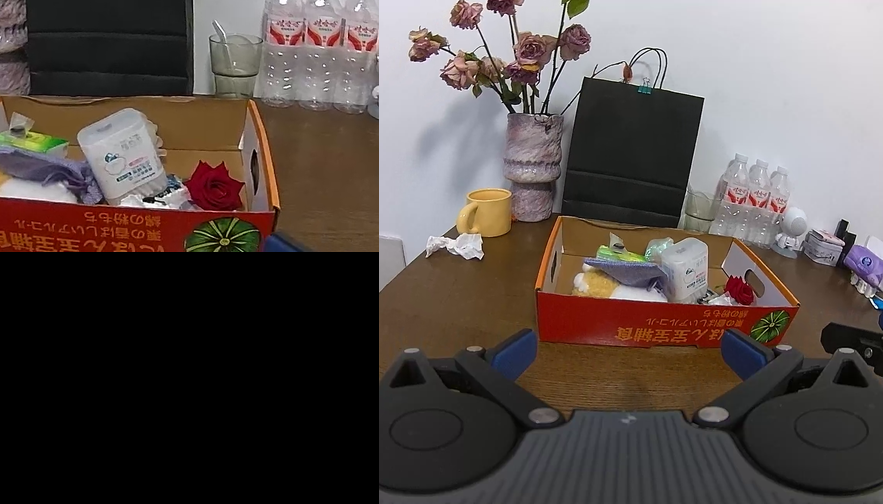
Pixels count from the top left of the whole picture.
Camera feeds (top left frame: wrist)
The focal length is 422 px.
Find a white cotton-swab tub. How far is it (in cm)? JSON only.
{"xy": [125, 155], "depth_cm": 39.1}
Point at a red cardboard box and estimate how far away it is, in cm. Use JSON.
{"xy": [94, 239], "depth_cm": 33.1}
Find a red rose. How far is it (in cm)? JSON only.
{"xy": [215, 186], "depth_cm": 38.2}
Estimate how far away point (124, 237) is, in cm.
32.5
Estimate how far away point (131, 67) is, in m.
0.62
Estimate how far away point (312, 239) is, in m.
0.36
